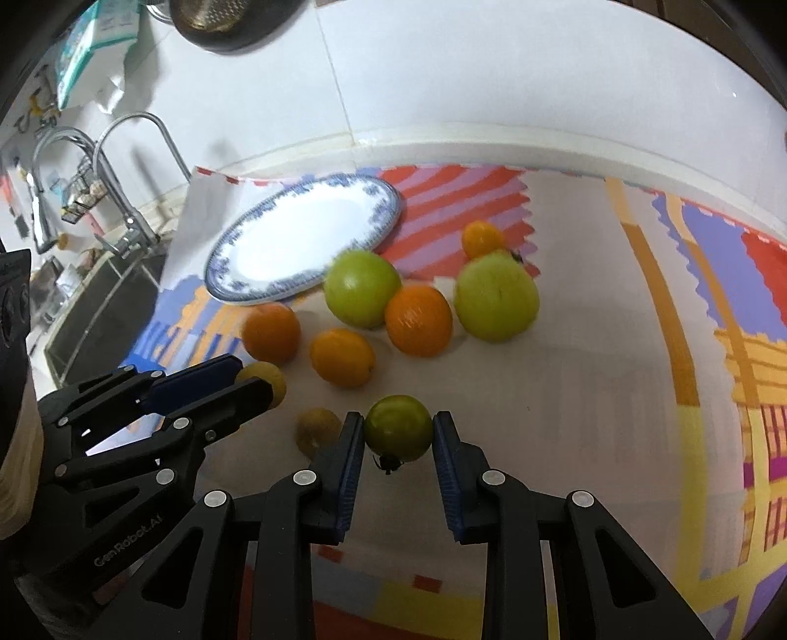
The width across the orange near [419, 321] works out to four centimetres.
